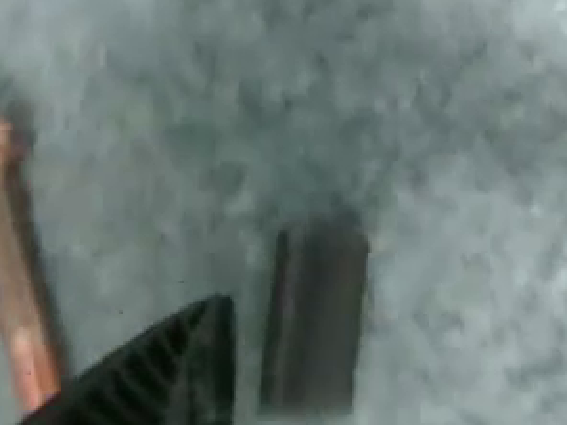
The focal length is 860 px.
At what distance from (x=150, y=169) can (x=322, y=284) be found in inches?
1.78

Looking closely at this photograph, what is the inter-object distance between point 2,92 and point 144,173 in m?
0.036

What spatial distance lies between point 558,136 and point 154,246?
8.5 centimetres

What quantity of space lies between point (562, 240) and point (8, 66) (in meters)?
0.121

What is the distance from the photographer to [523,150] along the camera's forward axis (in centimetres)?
17.2

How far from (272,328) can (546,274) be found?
54mm

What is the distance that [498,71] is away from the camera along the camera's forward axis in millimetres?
174

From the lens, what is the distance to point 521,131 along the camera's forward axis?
0.173 meters

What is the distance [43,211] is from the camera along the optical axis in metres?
0.181

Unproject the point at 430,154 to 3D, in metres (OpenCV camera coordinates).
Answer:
(0.030, -0.012, 0.174)

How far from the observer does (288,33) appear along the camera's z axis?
180 millimetres

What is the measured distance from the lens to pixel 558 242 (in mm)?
169

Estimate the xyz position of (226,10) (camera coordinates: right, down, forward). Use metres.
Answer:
(-0.012, -0.043, 0.182)

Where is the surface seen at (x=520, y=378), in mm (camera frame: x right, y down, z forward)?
(45, 32, 167)

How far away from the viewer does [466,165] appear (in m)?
0.173

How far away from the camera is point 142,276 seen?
177 millimetres

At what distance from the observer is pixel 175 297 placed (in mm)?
176
